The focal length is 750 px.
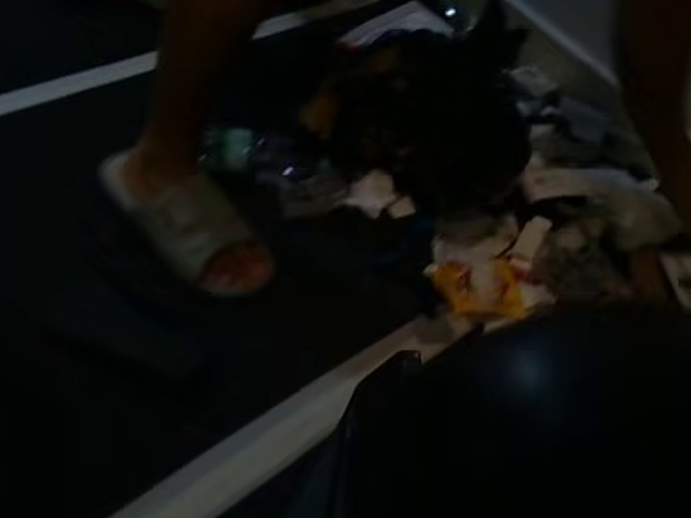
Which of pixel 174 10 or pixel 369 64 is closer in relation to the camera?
pixel 174 10

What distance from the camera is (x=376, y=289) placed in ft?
2.920

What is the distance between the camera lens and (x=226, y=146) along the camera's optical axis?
0.934m

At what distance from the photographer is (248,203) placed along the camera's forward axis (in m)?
0.935

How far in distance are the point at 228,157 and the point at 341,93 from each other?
16.4cm

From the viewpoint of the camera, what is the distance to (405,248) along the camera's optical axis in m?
0.920

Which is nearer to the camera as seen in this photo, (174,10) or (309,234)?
(174,10)

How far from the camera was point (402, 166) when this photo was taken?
3.084 feet

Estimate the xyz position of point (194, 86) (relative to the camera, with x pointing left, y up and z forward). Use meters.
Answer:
(0.154, 0.176, 0.769)

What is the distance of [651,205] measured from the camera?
3.078 ft

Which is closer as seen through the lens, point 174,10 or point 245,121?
point 174,10

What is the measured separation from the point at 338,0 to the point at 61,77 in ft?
1.494

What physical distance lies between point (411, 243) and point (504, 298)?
0.471 ft

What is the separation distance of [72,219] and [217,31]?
31.0 centimetres

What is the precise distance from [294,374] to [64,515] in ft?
0.830

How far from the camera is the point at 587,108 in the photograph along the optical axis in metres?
1.061

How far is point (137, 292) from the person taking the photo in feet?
2.733

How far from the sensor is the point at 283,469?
0.736 meters

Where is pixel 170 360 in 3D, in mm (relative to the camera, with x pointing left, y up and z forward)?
(178, -103, 770)

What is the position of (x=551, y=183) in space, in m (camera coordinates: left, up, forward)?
(-0.276, 0.102, 0.970)

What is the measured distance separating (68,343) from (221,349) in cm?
15.3
